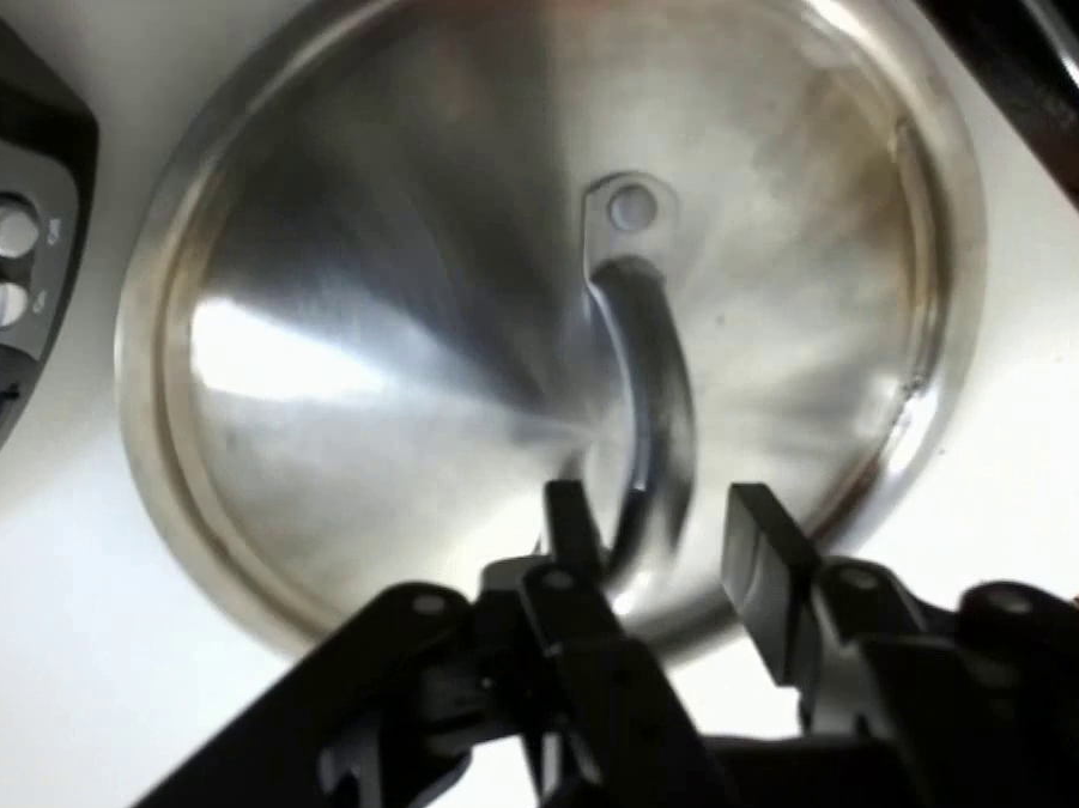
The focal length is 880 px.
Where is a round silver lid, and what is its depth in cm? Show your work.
Pixel: (385, 366)
Edges: (119, 324), (974, 324)
Size in the image = 974 - 119 = 855 px
True size ≈ 19.0 cm
Distance from the camera = focal length * true size / size in the image = 880 * 19.0 / 855 = 19.6 cm
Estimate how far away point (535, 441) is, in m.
0.203
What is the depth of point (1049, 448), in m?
0.237
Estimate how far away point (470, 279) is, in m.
0.184
